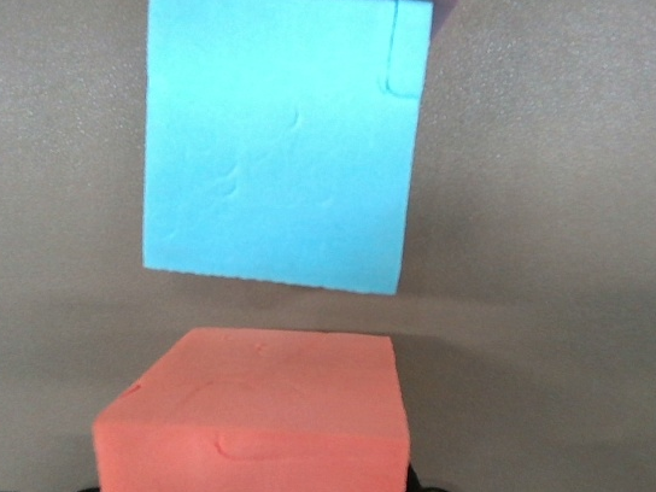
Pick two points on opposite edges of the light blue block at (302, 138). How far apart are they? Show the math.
Actual span ≈ 5.8 cm
Opposite edges: (146, 126), (414, 147)
Span in pixels = √((414 − 146)² + (147 − 126)²) = 269 px
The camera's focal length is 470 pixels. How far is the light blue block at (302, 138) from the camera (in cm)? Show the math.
Distance from the camera = focal length × actual span ÷ span in pixels = 470 × 5.8 ÷ 269 = 10.1 cm
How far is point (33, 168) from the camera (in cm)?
16.1
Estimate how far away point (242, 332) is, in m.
0.147
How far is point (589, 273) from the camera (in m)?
0.155
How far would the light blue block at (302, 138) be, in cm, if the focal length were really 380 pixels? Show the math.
Distance from the camera = focal length × actual span ÷ span in pixels = 380 × 5.8 ÷ 269 = 8.2 cm
